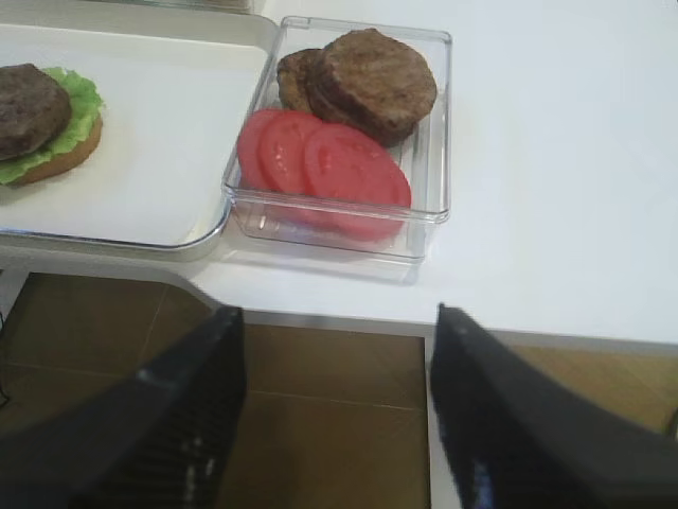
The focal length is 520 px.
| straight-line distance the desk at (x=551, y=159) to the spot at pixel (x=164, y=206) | 0.283 metres |
